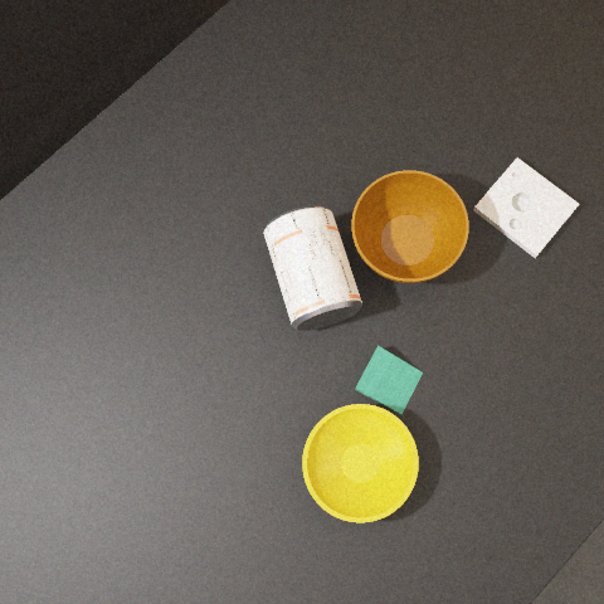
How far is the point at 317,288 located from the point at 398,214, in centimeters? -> Approximately 14.5 centimeters.
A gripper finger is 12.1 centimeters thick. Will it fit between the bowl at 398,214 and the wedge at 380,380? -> No.
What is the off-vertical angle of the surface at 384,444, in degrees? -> Approximately 56°.
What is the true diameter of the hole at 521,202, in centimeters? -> Approximately 2.2 centimeters.
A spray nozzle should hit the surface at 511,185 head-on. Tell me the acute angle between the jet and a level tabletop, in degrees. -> Approximately 90°.
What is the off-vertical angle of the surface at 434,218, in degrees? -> Approximately 46°.
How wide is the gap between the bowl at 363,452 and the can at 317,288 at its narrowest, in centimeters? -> Approximately 8.8 centimeters.
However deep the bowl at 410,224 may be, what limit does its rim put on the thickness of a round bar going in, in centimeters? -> Approximately 11.3 centimeters.
